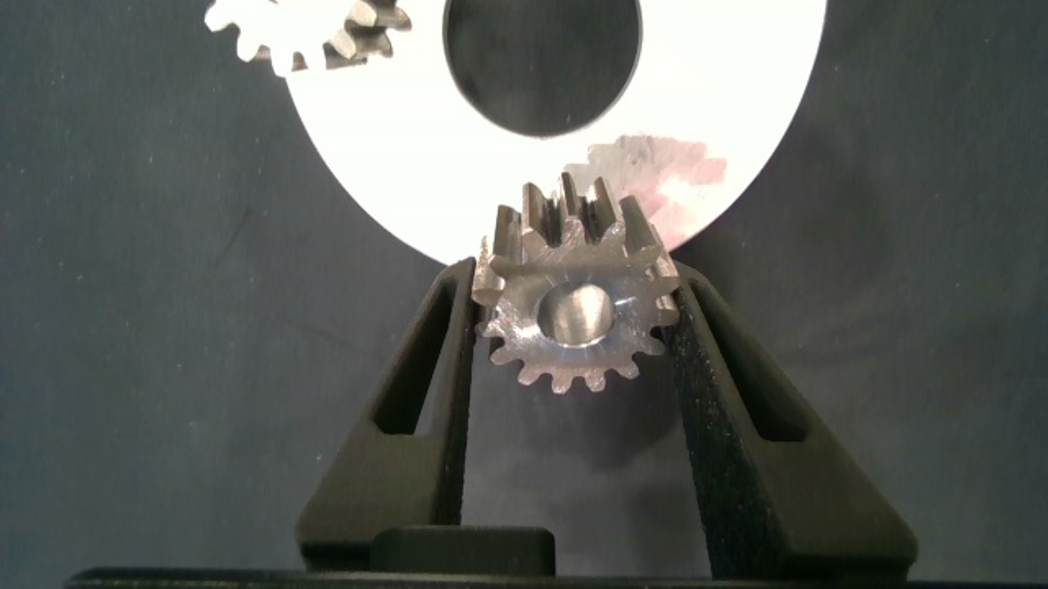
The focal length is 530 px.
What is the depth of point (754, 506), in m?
0.071
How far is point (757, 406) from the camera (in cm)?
8.8
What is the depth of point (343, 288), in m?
0.177
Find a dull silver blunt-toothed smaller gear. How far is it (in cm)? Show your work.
Location: (573, 303)
Edges: (526, 185), (608, 369)
Size in pixels = √((608 − 526)² + (369 − 185)²) = 201 px
Actual size ≈ 4.4 cm
Depth = focal length × actual size / size in pixels = 530 × 4.4 / 201 = 11.6 cm
